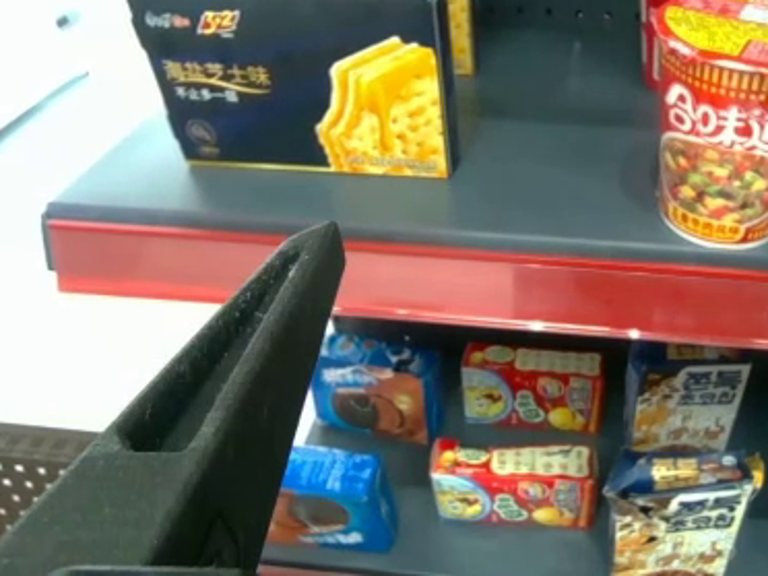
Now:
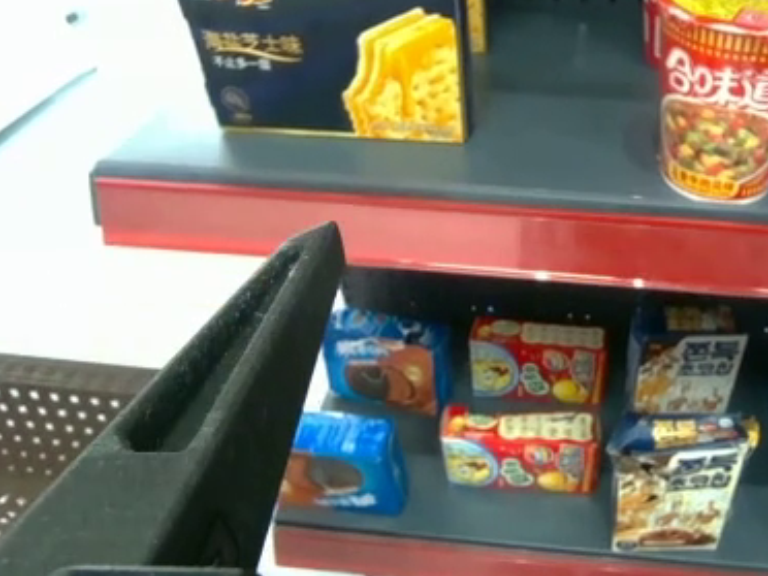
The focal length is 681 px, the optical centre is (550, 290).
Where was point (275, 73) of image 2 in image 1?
[243, 105]
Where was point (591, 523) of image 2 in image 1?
[588, 560]
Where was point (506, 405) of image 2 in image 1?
[499, 436]
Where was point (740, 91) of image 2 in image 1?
[746, 132]
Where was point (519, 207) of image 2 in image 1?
[509, 252]
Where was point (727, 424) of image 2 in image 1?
[730, 462]
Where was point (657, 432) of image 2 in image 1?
[657, 471]
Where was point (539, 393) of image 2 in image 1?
[534, 420]
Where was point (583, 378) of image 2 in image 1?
[579, 406]
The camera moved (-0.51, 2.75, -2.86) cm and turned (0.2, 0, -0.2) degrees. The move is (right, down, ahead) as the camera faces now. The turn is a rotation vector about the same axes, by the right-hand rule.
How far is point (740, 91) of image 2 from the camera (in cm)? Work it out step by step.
In image 1: (746, 132)
Lens distortion: small
Corrected for the turn = (746, 132) rotated by (-0.2, 0, 0.2) degrees = (746, 135)
Shift in y = 135 - 91 = 44 px
Pixels from centre = 135 - 290 = -155 px
Depth = (focal length * move down - pixels from centre * move ahead) / shift = (681 * 2.75 - (-155) * (-2.86)) / 44 = (1872.75 - 443.3) / 44 = 1429.45 / 44 = 32.5 cm
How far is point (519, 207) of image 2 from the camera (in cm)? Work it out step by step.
In image 1: (509, 252)
Lens distortion: small
Corrected for the turn = (509, 252) rotated by (-0.2, 0, 0.2) degrees = (509, 254)
Shift in y = 254 - 207 = 47 px
Pixels from centre = 254 - 290 = -36 px
Depth = (focal length * move down - pixels from centre * move ahead) / shift = (681 * 2.75 - (-36) * (-2.86)) / 47 = (1872.75 - 102.96) / 47 = 1769.79 / 47 = 37.7 cm
